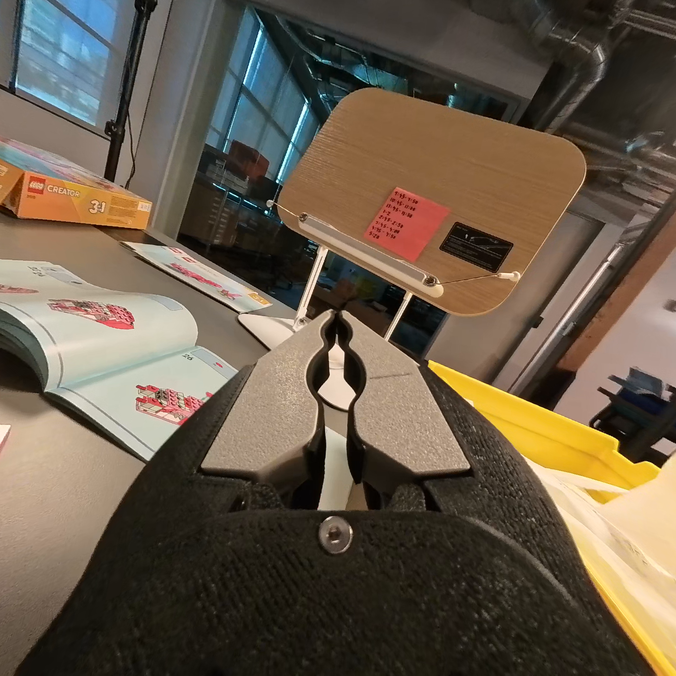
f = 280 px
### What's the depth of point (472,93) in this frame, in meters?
Around 2.953 meters

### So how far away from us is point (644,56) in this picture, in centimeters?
Around 205.3 centimeters

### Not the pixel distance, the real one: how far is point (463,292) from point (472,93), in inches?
Around 151.1 inches

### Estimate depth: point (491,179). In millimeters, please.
Around 338 millimeters

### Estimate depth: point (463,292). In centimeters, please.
Around 32.4 centimeters

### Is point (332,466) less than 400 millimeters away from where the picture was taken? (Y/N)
Y

